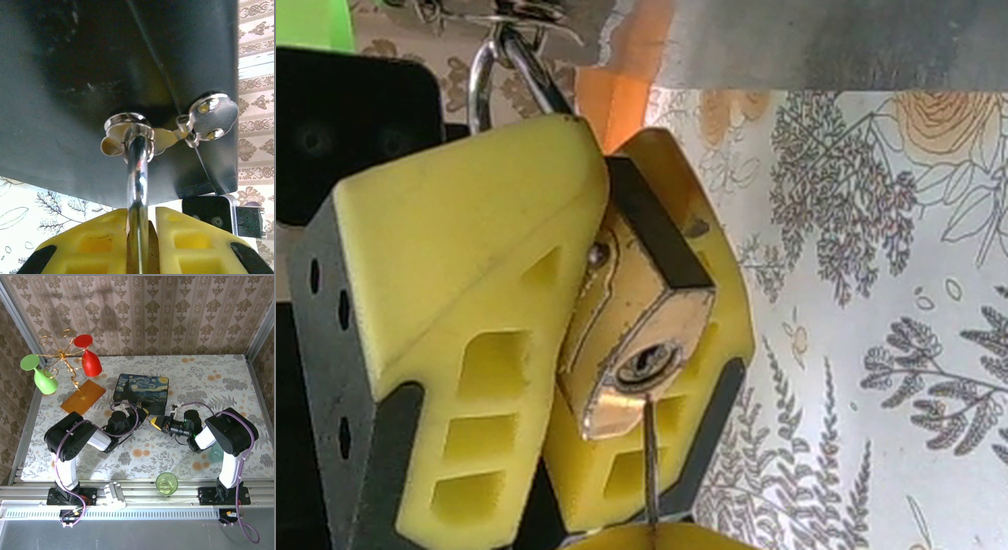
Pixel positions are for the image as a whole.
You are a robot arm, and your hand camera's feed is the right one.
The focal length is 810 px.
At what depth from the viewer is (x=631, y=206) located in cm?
10.4

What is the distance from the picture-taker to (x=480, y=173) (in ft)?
0.343

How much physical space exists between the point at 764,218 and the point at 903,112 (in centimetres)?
8.2

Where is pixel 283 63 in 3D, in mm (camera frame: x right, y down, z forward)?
(-77, -45, 172)

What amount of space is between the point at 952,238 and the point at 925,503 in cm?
5.5

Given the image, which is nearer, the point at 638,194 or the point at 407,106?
the point at 638,194

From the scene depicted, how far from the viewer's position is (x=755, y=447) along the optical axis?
26.0cm

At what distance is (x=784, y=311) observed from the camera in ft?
0.787

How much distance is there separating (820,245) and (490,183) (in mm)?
132

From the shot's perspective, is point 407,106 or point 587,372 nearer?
point 587,372

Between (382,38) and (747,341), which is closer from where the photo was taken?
(747,341)

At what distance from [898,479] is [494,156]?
121mm

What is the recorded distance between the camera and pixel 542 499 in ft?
0.445

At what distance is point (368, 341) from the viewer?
0.099 meters

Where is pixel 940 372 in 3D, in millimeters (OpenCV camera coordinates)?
(60, 20, 164)

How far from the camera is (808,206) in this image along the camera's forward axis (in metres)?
0.225

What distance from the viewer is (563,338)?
11.1 centimetres
